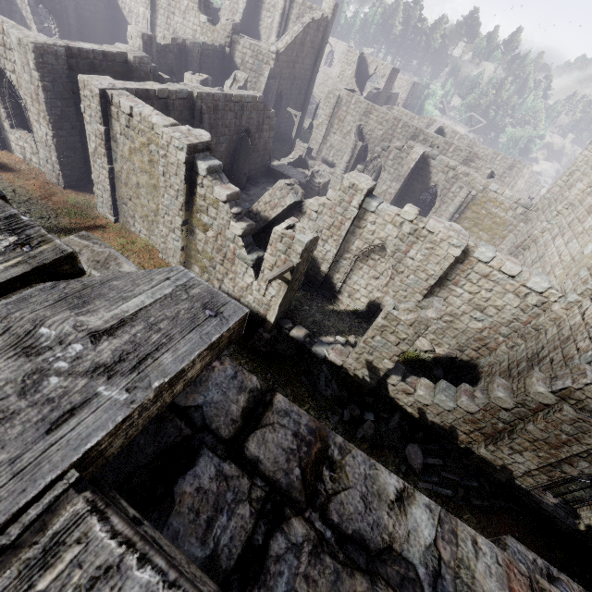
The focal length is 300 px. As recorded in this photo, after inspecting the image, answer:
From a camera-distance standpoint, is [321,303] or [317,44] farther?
[317,44]

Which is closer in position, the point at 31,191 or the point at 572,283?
the point at 572,283

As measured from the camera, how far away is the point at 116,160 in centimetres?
1322

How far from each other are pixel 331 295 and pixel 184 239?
322 inches

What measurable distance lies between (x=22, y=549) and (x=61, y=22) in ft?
141

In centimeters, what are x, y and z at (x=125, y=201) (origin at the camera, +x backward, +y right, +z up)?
(-1424, -821, 456)

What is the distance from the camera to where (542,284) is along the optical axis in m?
11.4

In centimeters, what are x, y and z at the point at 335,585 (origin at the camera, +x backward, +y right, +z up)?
(-106, 14, -104)

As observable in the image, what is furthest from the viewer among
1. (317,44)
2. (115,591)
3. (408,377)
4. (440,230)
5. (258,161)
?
(317,44)

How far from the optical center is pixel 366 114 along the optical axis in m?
27.7

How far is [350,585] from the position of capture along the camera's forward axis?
107 centimetres

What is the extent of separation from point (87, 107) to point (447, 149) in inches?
1040

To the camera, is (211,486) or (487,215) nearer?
(211,486)

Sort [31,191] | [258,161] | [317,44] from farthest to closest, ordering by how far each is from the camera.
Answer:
[317,44], [258,161], [31,191]

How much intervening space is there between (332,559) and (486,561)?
701 millimetres

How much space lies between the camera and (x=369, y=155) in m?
29.3

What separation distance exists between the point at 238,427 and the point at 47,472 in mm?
791

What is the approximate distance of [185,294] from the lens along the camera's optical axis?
1074 mm

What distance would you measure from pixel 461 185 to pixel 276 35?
27.3 metres

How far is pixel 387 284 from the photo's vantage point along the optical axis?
1487 centimetres

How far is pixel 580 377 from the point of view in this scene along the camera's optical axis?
7.93 meters

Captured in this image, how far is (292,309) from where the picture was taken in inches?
579

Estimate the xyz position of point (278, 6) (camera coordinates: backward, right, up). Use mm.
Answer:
(-31891, -1844, 31243)
